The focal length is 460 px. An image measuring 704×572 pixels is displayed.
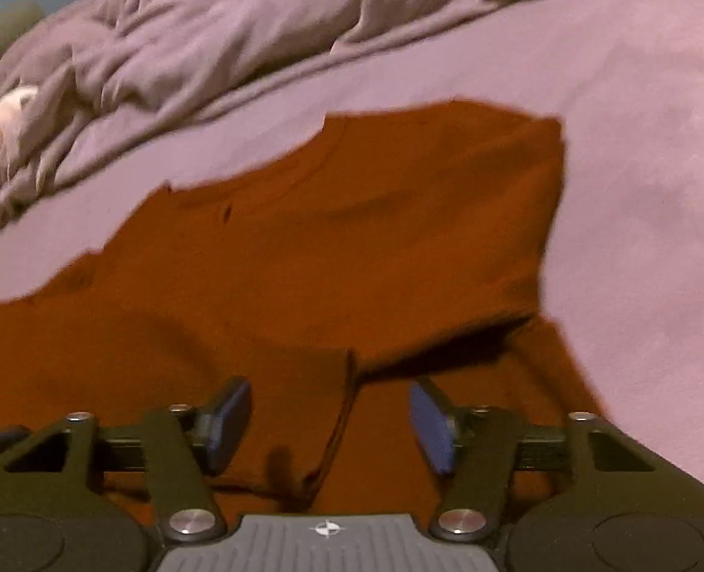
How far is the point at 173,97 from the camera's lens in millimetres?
567

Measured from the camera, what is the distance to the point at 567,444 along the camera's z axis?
0.262 ft

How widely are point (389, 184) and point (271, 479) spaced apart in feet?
0.637

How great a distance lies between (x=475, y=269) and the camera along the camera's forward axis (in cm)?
21.1

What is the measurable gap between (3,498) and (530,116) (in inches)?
12.20

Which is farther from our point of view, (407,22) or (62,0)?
(62,0)

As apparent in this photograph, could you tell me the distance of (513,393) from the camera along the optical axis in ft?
0.535

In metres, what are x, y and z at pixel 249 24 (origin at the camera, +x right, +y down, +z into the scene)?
(-0.128, -0.335, 0.505)

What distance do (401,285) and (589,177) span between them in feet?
0.419

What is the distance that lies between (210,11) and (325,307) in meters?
0.598

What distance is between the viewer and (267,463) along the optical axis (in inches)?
6.87

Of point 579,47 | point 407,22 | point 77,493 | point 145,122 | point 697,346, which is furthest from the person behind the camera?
point 145,122

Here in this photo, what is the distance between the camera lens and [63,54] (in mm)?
826

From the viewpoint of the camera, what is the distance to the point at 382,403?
0.611 ft

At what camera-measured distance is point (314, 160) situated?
0.342 meters

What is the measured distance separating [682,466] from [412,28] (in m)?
0.496

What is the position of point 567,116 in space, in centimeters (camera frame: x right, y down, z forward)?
(14.7, -11.4, 27.0)

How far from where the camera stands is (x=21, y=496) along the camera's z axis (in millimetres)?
51

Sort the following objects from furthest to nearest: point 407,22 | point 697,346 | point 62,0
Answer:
point 62,0 → point 407,22 → point 697,346

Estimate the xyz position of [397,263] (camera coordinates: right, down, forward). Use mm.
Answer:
(24, -12, 237)

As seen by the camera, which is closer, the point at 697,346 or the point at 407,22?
the point at 697,346

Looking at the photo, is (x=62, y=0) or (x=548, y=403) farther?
(x=62, y=0)

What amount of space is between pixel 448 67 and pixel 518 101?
11.1 centimetres
